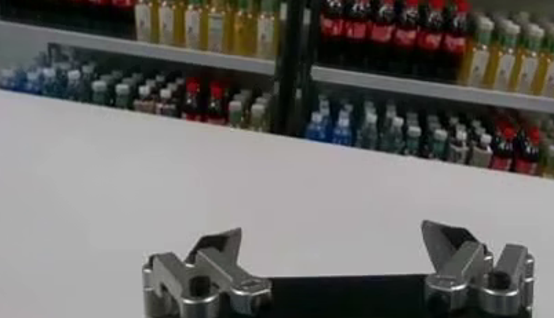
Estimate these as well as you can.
The depth at point <443, 183> is 56.7 centimeters.
The Euclidean distance from point <443, 183> to point <401, 127> measures 81.3 centimeters.
The photo places point <124, 153> at a depth of 56.3 centimeters.
The camera is separated from point <4, 80> by 151.2 centimeters.
For point <233, 175> versus point <401, 127>, the deeper object is point <401, 127>.
